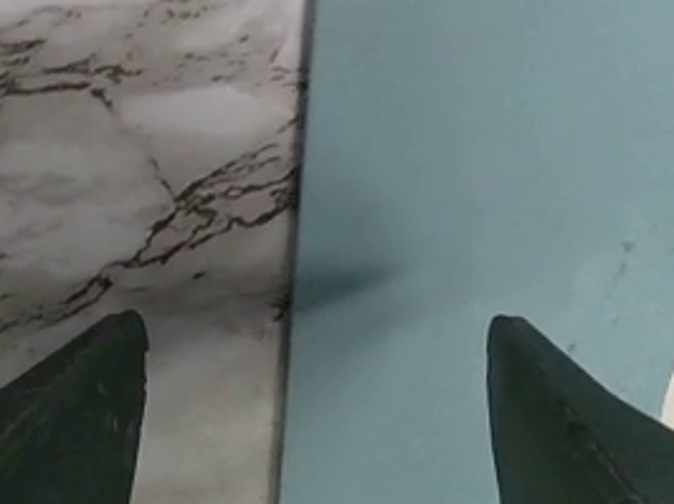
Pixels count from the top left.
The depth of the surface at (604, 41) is 6.5 in.
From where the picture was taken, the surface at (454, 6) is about 6.0 in away.
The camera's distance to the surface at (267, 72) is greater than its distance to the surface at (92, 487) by 1.0 in.
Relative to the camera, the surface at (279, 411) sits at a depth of 6.8 in.
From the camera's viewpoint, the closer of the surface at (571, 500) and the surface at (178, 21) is the surface at (571, 500).
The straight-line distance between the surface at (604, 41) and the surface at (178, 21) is 2.9 in.
